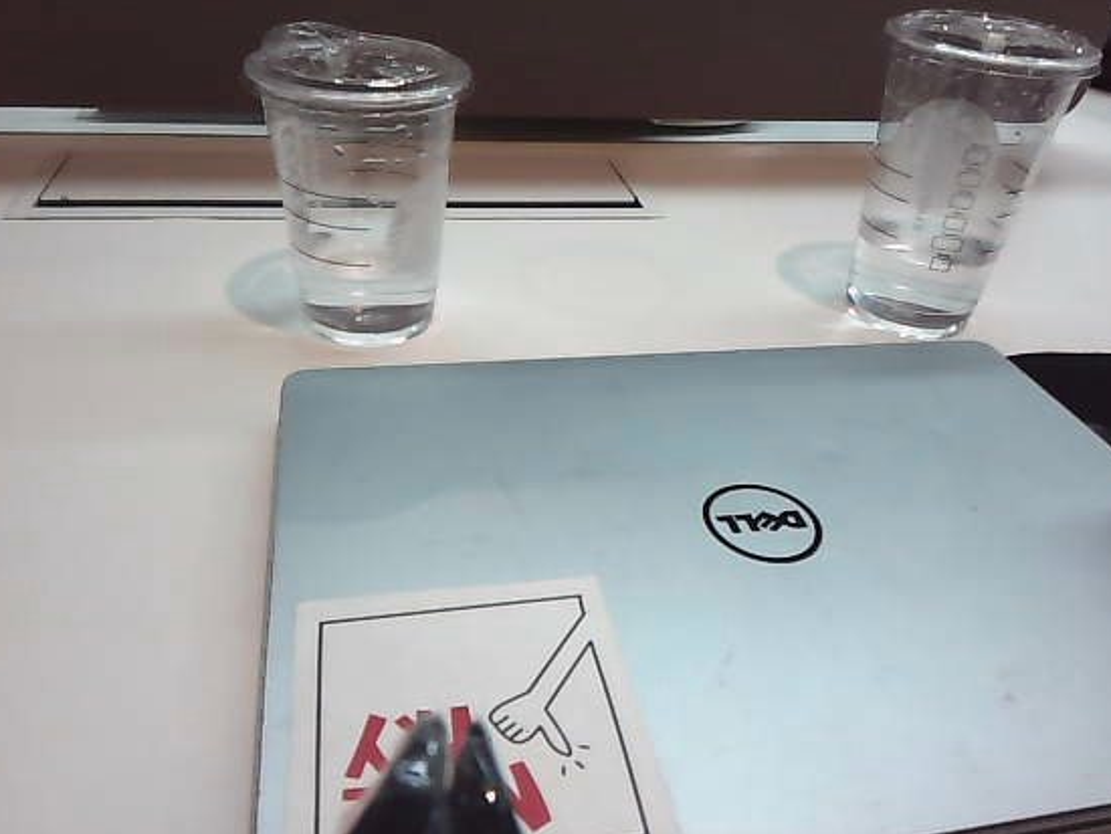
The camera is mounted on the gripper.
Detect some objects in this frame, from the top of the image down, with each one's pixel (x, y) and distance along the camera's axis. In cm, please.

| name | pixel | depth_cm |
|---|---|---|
| clear plastic cup | [972, 106] | 41.0 |
| clear plastic cup | [360, 124] | 37.1 |

